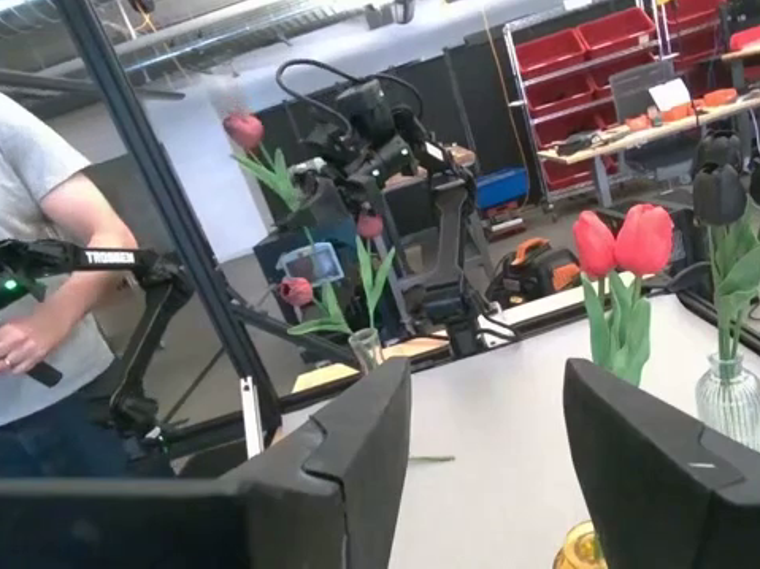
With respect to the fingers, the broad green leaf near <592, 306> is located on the right.
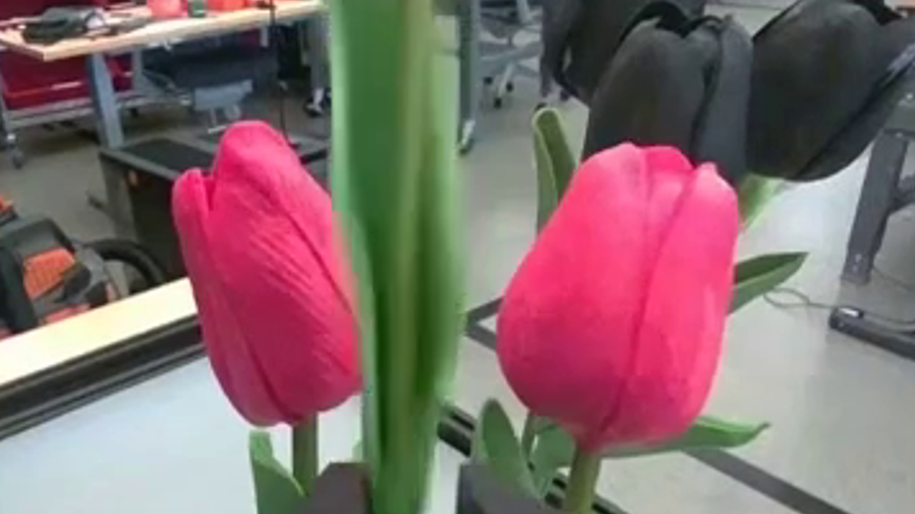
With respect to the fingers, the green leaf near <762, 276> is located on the right.
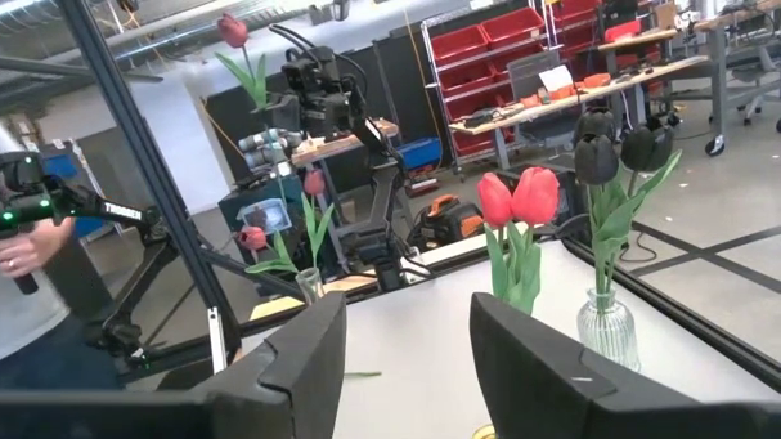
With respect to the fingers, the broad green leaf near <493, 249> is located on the right.
